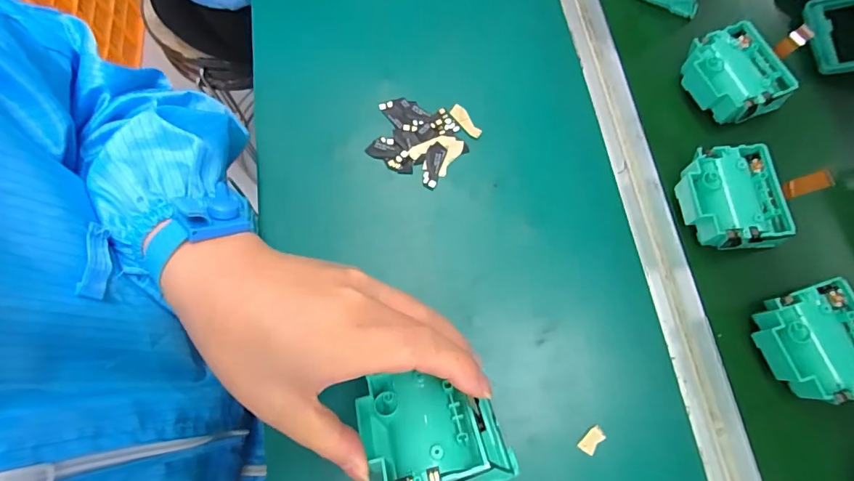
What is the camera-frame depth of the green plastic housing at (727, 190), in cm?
34.0
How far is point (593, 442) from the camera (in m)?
0.304
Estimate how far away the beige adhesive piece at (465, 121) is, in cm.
38.3
